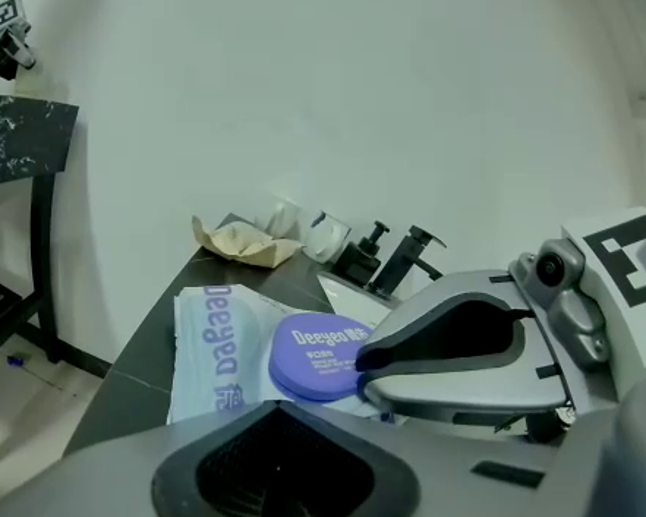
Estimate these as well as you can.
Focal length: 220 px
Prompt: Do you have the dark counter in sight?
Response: yep

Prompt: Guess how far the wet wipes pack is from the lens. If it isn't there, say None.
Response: 9.0cm

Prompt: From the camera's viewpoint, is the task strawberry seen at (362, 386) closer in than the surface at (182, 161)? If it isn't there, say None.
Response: None

